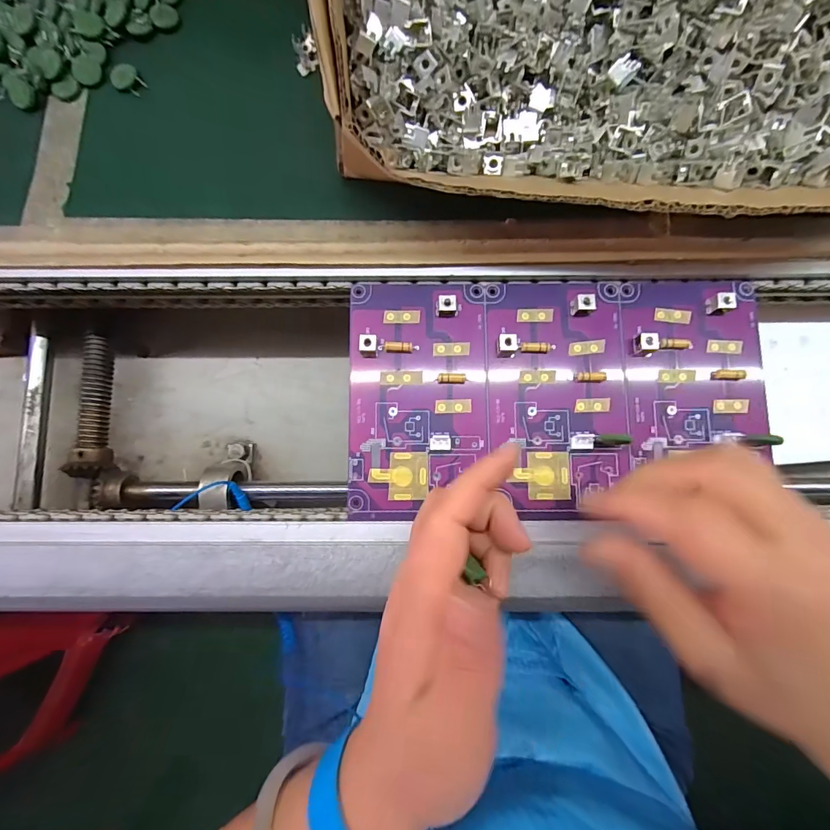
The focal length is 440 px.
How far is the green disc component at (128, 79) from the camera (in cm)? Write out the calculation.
Endpoints: (110, 82), (145, 82)
Real size ≈ 2.3 cm
Size in the image = 145 − 110 = 35 px
Depth = focal length × real size / size in the image = 440 × 2.3 / 35 = 28.9 cm
